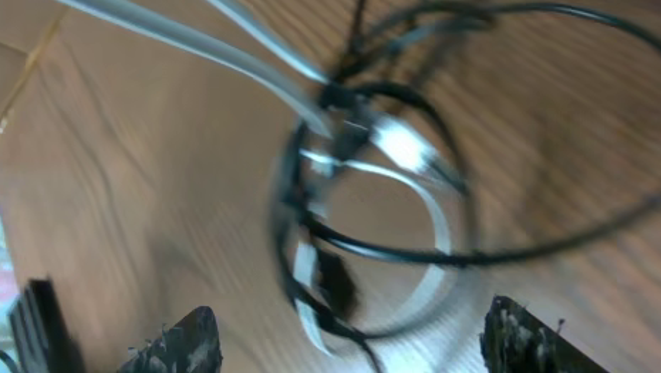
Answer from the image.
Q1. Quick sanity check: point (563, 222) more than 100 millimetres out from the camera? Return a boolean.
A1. true

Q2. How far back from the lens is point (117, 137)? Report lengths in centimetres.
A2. Approximately 54.0 centimetres.

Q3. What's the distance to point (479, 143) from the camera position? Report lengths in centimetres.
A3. 28.3 centimetres or so.

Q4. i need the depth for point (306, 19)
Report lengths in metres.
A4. I'd say 0.396 metres.

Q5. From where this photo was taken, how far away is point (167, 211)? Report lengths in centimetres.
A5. 45.3 centimetres.

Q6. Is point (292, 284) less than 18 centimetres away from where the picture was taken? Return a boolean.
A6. false

